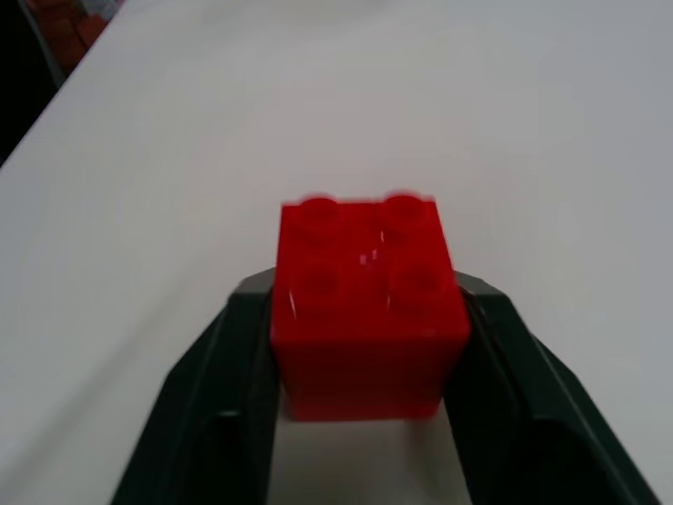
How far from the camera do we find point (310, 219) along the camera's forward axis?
0.079 meters

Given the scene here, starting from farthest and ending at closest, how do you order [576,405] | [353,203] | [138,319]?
[138,319] → [353,203] → [576,405]

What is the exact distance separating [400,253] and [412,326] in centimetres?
1.5

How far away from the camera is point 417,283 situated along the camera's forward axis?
0.070m

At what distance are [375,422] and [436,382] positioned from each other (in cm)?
1.8

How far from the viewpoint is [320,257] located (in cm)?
7.5

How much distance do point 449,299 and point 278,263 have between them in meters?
0.030

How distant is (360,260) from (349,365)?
0.018 m

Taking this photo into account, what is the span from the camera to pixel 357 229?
79 mm

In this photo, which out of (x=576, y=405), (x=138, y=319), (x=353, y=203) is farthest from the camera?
(x=138, y=319)

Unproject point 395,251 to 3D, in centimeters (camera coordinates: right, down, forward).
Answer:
(1.2, 0.0, 7.5)

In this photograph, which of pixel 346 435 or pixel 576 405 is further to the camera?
pixel 346 435

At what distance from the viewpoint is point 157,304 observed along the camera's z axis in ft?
0.366

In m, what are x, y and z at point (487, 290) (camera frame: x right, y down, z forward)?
(0.028, 0.007, 0.074)

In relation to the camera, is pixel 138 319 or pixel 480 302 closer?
pixel 480 302

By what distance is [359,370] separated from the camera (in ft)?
0.238

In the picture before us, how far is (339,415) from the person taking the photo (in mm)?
84

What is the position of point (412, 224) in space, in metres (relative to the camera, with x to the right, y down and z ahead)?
(0.015, -0.005, 0.078)

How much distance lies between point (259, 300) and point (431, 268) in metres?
0.030

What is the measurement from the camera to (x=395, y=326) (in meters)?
0.066

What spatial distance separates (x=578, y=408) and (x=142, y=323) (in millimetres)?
99

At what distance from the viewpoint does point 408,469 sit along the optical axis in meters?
0.081
